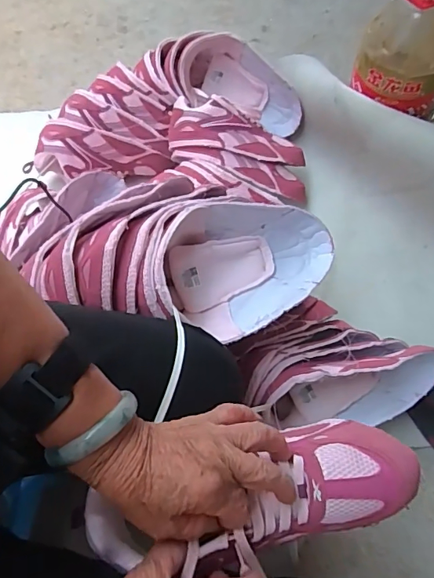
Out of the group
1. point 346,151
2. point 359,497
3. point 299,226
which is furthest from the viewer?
point 346,151

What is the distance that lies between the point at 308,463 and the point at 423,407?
0.380 metres

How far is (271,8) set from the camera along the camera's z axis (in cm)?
119.9

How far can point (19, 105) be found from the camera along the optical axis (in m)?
1.032

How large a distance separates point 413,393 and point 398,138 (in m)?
0.427

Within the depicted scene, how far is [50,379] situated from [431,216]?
0.729 meters

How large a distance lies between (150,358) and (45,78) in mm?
908

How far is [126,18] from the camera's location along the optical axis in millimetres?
1170

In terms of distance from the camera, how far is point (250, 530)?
1.112 feet

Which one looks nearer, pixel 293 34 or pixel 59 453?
pixel 59 453

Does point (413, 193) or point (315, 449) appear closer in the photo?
point (315, 449)

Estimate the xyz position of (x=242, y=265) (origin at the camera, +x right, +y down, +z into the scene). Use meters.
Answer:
(0.032, -0.030, 0.582)

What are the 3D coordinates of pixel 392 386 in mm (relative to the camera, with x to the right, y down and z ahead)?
(244, 135, 644)

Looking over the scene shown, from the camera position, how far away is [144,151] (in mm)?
860

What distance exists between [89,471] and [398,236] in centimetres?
71.4

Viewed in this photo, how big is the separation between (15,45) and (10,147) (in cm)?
30.6

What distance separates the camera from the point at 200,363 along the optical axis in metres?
0.412

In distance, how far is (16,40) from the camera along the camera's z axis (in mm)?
1157

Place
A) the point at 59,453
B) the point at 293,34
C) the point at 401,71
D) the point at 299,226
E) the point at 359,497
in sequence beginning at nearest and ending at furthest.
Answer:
the point at 59,453, the point at 359,497, the point at 299,226, the point at 401,71, the point at 293,34

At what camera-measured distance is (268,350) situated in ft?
2.012

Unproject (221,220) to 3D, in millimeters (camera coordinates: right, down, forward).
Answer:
(6, -82, 553)

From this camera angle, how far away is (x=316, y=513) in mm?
347
